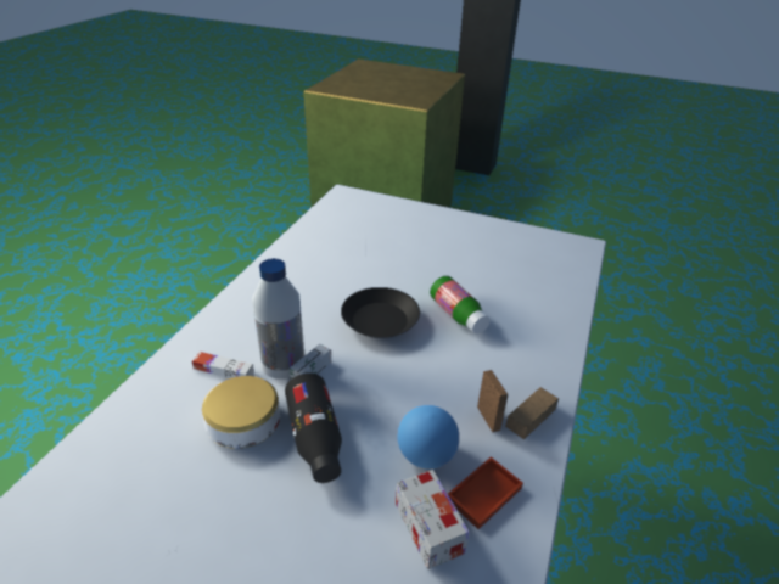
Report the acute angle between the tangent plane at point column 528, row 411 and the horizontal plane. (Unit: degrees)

~0 degrees

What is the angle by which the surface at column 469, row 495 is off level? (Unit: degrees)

~0 degrees

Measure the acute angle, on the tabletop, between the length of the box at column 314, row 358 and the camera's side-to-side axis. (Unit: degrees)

~55 degrees

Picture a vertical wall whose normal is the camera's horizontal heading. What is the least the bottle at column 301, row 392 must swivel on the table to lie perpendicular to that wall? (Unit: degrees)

~18 degrees

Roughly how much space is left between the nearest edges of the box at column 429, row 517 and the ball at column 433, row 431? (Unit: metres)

~0.011 m

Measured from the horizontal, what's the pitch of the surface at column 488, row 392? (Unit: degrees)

~89 degrees

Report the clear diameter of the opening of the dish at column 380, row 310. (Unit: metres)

~0.108 m

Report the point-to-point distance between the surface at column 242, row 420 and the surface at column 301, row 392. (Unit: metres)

~0.069 m

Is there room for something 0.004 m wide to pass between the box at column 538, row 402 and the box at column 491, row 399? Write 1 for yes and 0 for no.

1

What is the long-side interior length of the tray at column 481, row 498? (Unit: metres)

~0.065 m

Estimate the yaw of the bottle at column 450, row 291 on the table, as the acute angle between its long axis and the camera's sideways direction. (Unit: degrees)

~60 degrees

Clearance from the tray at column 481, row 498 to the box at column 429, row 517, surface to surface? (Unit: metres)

~0.010 m

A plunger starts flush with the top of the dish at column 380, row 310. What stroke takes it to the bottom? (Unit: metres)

~0.017 m

